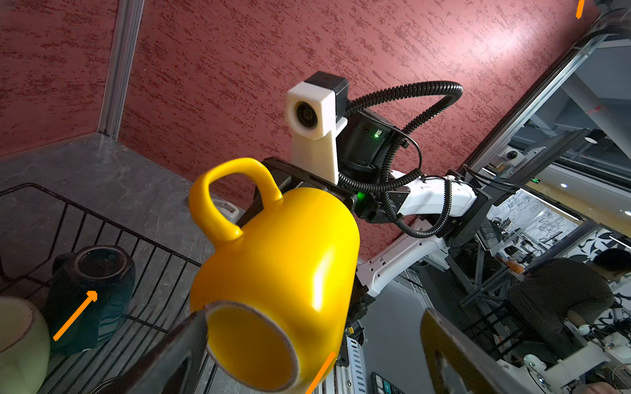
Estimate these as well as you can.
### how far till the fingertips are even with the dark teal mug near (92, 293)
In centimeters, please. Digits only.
11.2

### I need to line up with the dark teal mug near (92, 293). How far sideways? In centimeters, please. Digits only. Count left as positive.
+24.7

